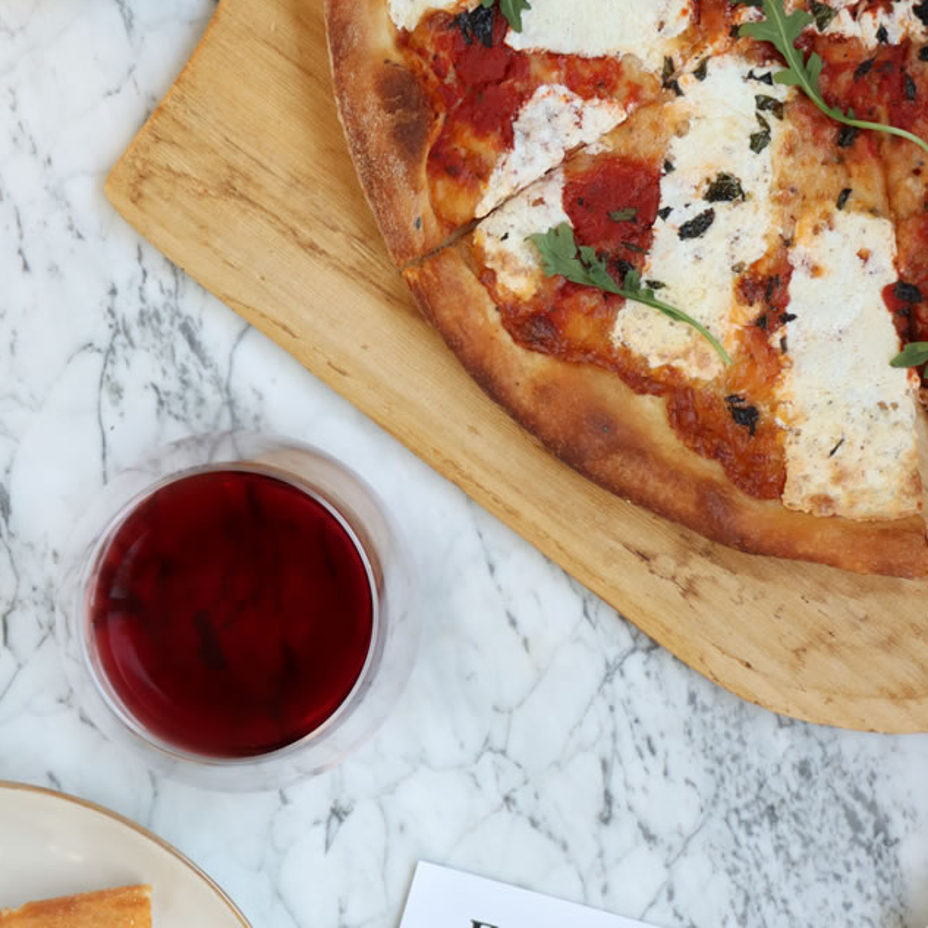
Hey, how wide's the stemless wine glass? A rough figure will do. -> Maybe 4 inches.
